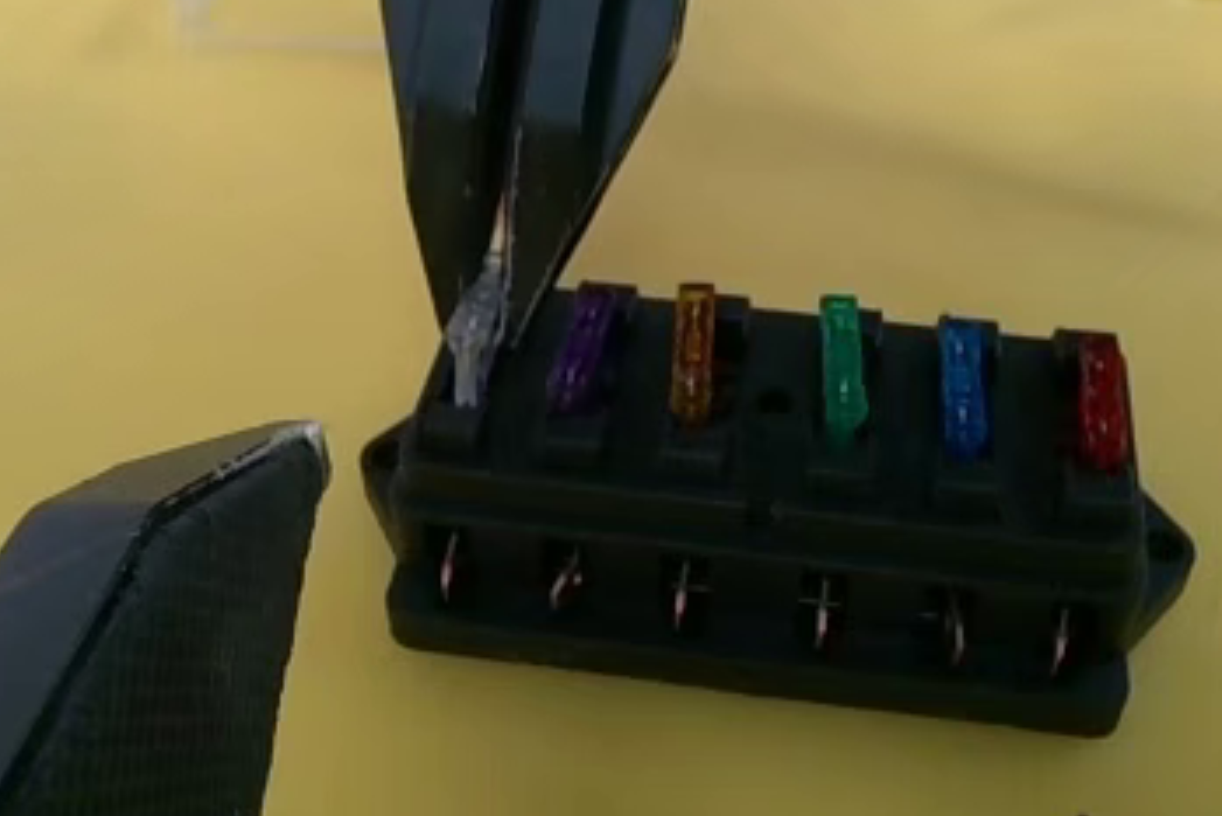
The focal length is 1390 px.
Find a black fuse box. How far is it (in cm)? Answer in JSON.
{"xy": [740, 551], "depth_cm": 16.2}
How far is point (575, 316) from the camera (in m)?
0.18
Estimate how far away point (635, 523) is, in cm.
16.3
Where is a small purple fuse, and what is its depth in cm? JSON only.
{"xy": [575, 376], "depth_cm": 16.9}
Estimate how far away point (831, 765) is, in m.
0.17
